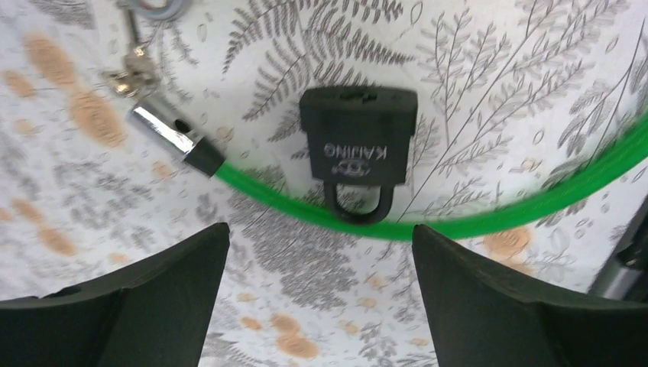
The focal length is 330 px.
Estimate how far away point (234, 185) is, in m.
0.22
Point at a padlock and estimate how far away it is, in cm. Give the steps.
Location: (358, 138)
Edge pixels: (309, 155), (408, 155)
Apparent size = 408 - 309 = 99 px
True size ≈ 5.0 cm
Depth = focal length * true size / apparent size = 330 * 5.0 / 99 = 16.7 cm
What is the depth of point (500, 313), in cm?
7.5
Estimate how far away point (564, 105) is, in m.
0.16
